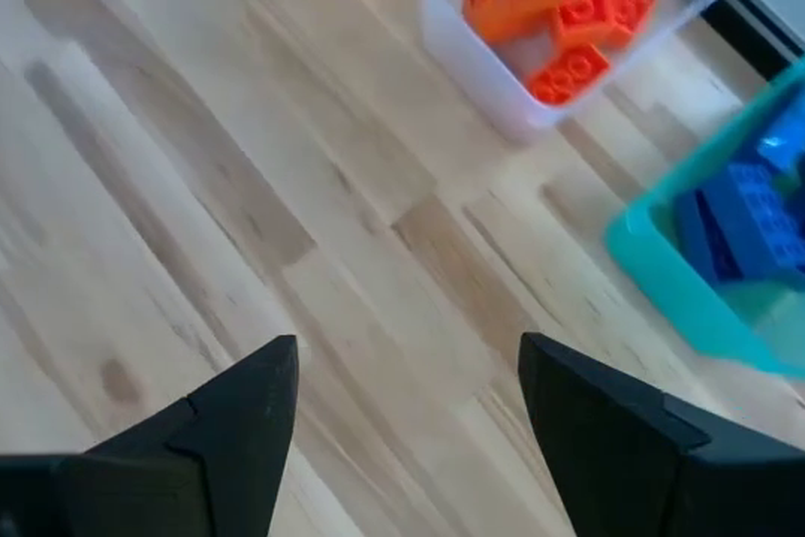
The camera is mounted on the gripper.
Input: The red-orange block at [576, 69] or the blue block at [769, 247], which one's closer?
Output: The blue block
